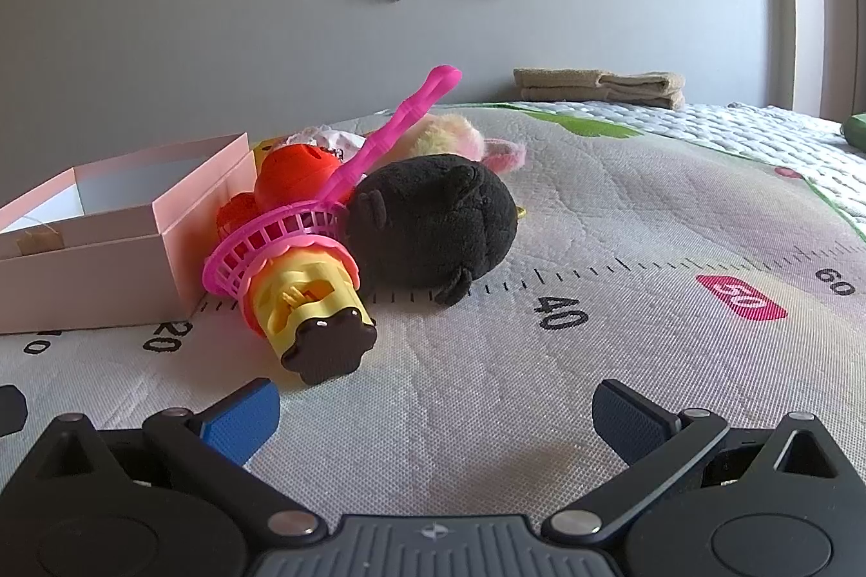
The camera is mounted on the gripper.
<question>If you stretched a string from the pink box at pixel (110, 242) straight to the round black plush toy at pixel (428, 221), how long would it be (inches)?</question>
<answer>My estimate is 6.6 inches.</answer>
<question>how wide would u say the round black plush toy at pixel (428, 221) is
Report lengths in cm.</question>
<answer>Close to 8.4 centimeters.</answer>
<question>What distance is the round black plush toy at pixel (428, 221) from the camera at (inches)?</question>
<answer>Its depth is about 9.1 inches.</answer>
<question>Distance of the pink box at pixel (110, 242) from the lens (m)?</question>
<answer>Close to 0.214 meters.</answer>
